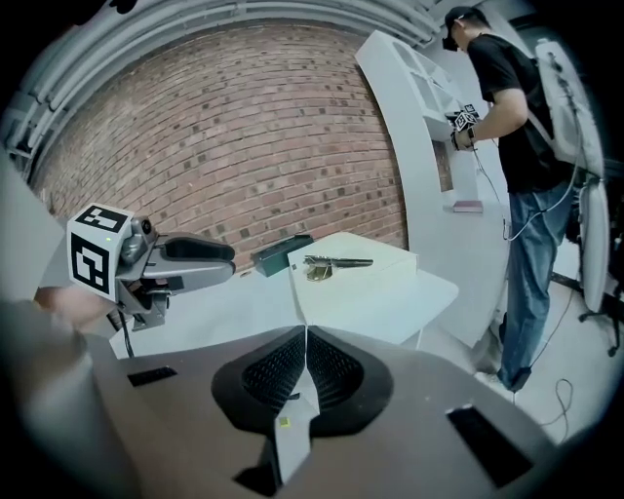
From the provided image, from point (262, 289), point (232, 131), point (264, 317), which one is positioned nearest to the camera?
point (264, 317)

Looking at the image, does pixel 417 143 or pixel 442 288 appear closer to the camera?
pixel 442 288

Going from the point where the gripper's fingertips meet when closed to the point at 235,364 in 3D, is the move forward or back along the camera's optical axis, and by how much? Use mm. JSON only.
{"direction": "back", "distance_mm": 51}

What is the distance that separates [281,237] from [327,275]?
1.627 ft

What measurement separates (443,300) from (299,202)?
679mm

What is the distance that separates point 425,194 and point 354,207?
418 millimetres

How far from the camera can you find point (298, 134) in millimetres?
632

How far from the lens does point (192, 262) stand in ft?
0.469

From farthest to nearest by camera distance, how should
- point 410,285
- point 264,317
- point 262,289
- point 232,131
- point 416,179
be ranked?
1. point 416,179
2. point 232,131
3. point 262,289
4. point 264,317
5. point 410,285

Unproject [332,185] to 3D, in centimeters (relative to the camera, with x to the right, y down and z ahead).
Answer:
(12.7, -36.0, 74.1)

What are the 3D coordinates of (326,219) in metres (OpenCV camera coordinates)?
(0.091, -0.178, 0.773)

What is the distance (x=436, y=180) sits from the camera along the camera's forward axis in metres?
0.568

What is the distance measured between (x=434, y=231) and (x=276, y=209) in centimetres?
88.0

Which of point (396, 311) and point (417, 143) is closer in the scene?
point (396, 311)

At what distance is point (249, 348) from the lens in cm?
6.8

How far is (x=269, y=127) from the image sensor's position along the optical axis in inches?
23.02

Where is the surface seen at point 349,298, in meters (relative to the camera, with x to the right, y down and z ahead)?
(0.069, 0.079, 0.242)

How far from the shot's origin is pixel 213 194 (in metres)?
0.593

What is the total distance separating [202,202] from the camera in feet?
1.922

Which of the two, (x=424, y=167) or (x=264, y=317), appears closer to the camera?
(x=264, y=317)

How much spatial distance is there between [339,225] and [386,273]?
0.584 metres

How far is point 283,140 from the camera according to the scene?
621mm

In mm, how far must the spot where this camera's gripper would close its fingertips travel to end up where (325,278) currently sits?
174

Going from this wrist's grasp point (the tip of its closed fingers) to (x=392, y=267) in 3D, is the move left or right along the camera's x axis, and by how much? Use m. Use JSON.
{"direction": "right", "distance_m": 0.160}

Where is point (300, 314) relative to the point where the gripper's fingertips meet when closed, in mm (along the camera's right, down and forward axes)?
(-11, 75, 186)

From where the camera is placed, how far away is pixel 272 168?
64.1 cm

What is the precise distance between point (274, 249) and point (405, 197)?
84.7cm
